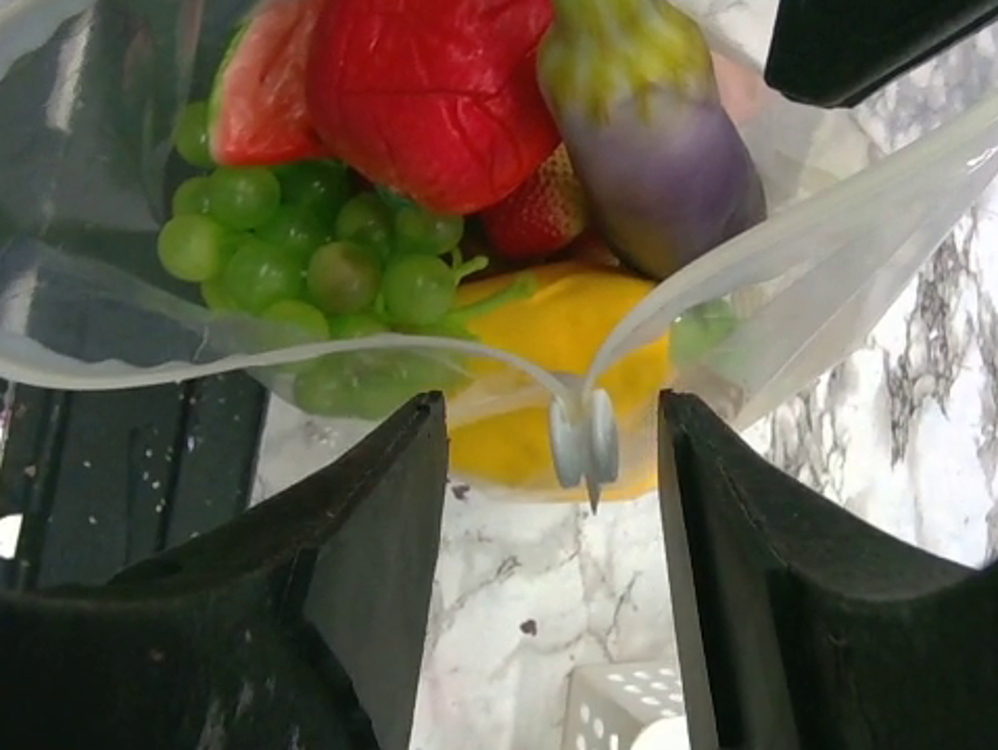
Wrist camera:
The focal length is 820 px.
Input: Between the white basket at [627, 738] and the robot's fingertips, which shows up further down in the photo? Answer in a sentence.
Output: The white basket at [627, 738] is further down in the photo.
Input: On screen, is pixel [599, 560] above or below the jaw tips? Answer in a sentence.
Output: Pixel [599, 560] appears below the jaw tips in the image.
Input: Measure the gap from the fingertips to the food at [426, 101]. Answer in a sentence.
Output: Right now, the food at [426, 101] is 7.3 centimeters from the gripper tips.
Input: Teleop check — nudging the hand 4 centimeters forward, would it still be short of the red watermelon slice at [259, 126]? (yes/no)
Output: Yes.
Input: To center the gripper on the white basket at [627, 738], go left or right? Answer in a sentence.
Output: With respect to the fingers, the white basket at [627, 738] is located on the right.
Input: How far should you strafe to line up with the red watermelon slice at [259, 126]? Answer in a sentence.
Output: The left/right displacement of the red watermelon slice at [259, 126] relative to the tool tip is 7.6 centimeters to the left.
